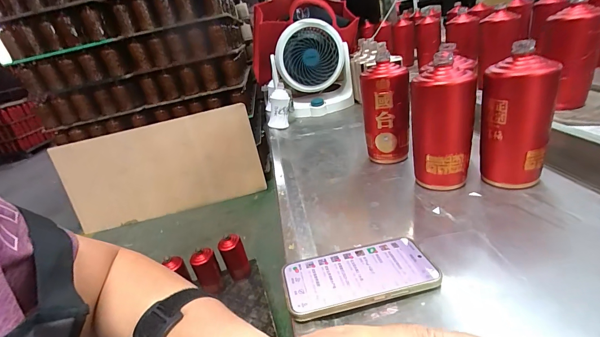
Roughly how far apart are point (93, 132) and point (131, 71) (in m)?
0.428

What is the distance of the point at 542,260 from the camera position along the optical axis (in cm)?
33.4

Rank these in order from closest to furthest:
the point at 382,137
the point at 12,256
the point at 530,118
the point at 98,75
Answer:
the point at 12,256 < the point at 530,118 < the point at 382,137 < the point at 98,75

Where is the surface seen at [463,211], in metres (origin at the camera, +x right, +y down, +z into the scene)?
(0.221, 0.058, 0.425)

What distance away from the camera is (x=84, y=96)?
5.687 ft

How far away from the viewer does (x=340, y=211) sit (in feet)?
1.542

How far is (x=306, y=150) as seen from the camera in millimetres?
726

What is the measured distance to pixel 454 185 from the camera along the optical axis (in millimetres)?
475

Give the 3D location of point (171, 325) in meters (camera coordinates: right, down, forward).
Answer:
(-0.095, 0.117, 0.234)

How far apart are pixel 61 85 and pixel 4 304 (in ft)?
6.466

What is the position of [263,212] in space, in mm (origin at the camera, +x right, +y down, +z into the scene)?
(-220, 263, 1874)

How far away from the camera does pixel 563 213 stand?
0.389 meters

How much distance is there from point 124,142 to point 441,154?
174.5 centimetres

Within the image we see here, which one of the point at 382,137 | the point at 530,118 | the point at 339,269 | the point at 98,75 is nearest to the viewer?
the point at 339,269

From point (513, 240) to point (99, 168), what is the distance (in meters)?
1.967

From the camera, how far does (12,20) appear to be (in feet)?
5.042

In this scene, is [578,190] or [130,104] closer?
[578,190]

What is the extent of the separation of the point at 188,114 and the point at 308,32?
43.05 inches

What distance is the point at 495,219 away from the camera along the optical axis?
40.3 centimetres

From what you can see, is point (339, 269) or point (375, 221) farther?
point (375, 221)

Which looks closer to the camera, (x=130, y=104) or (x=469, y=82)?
(x=469, y=82)

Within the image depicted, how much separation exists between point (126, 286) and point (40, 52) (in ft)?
6.151

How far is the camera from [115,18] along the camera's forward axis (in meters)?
1.561
